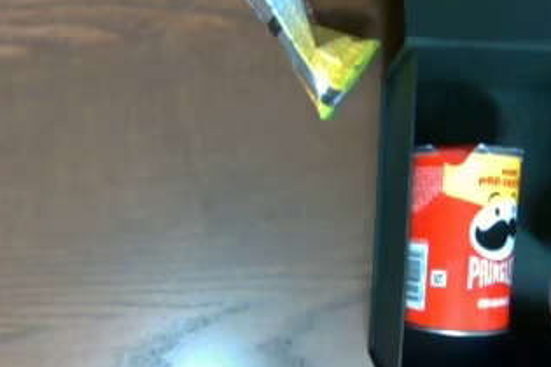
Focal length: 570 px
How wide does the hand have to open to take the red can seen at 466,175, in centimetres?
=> Approx. 5.6 centimetres
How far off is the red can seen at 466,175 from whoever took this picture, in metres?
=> Approx. 0.298 metres
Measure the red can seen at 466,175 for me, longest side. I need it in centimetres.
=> Approx. 10.2 centimetres
